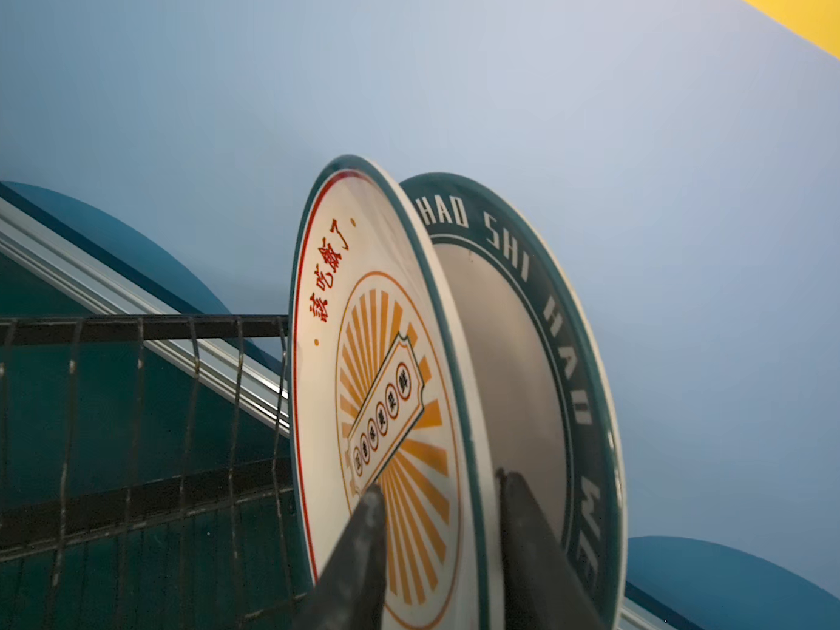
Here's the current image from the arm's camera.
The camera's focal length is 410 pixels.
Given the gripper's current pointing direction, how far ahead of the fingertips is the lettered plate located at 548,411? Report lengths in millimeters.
The lettered plate located at 548,411: 16 millimeters.
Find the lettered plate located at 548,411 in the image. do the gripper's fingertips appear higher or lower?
The gripper's fingertips are lower in the image.
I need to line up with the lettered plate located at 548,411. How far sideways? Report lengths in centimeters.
About 3.1 centimeters right, I think.
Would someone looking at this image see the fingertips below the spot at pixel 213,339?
Yes.
